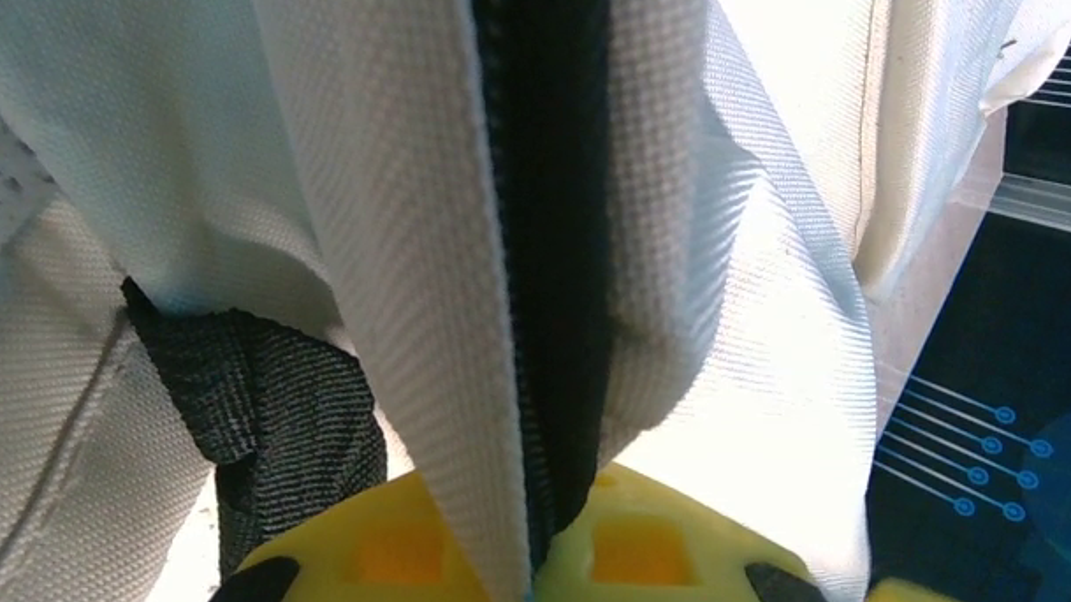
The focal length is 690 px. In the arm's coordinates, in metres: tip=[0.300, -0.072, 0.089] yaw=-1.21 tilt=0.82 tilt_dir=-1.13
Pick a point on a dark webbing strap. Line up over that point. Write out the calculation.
Dark webbing strap: pixel (282, 428)
Where the gripper would land: (320, 343)
Offset right in the image ≈ -0.011 m
Offset up in the image ≈ -0.013 m
Image right, in the arm's axes = (cos(yaw), sin(yaw)) = (cos(-1.21), sin(-1.21)) = (0.353, -0.936)
Image up, in the arm's axes = (-sin(yaw), cos(yaw)) = (0.936, 0.353)
Move = offset right · image right + offset up · image up = -0.011 · (0.353, -0.936) + (-0.013) · (0.936, 0.353) = (-0.016, 0.006) m
New position = tip + move = (0.300, -0.072) + (-0.016, 0.006) = (0.284, -0.066) m
Length of the move = √((-0.016)² + 0.006²) = 0.017 m
Lined up already (within 0.02 m)? 0.017 < 0.02, so yes
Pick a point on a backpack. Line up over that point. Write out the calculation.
Backpack: pixel (159, 76)
Where the gripper would land: (320, 343)
Offset right in the image ≈ -0.015 m
Offset up in the image ≈ 0.050 m
Image right, in the arm's axes = (cos(yaw), sin(yaw)) = (cos(-1.21), sin(-1.21)) = (0.353, -0.936)
Image up, in the arm's axes = (-sin(yaw), cos(yaw)) = (0.936, 0.353)
Move = offset right · image right + offset up · image up = -0.015 · (0.353, -0.936) + 0.050 · (0.936, 0.353) = (0.042, 0.032) m
New position = tip + move = (0.300, -0.072) + (0.042, 0.032) = (0.342, -0.040) m
Length of the move = √(0.042² + 0.032²) = 0.053 m
Lined up already (within 0.02 m)? 0.053 ≥ 0.02, so no
